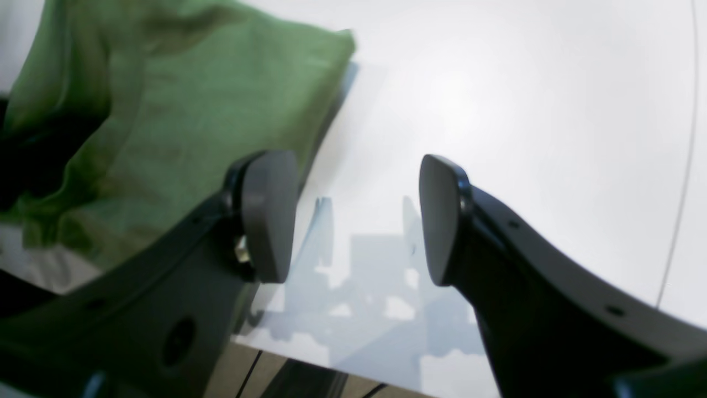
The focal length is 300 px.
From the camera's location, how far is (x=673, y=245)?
16.8cm

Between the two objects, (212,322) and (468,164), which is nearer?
(212,322)

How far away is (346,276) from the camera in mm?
208

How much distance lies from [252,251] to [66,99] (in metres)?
0.277

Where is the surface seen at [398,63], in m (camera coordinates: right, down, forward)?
(0.028, -0.085, 0.189)

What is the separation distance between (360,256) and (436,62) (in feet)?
0.434

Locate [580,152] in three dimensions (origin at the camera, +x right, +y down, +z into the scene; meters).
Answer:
(0.130, -0.027, 0.173)

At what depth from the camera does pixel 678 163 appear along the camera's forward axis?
0.165 meters

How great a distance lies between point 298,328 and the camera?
0.219 m

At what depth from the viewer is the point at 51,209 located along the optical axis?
0.834ft

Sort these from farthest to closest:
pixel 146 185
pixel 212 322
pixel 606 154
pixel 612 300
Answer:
pixel 146 185 → pixel 606 154 → pixel 212 322 → pixel 612 300

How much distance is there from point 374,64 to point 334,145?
5.7 cm

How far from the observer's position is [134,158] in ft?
0.776

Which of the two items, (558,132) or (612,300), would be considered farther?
(558,132)

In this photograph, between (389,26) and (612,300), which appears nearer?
(612,300)

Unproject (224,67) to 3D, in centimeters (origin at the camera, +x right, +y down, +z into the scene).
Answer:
(-9.2, -9.3, 21.3)

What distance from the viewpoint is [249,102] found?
0.693ft

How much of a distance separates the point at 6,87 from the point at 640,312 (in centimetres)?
43.1

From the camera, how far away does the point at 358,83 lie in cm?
19.5

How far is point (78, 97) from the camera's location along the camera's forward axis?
0.793 feet

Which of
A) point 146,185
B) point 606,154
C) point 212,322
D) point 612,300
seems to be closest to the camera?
point 612,300

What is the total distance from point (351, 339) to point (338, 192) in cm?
10.3

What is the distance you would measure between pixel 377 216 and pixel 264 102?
0.110 metres
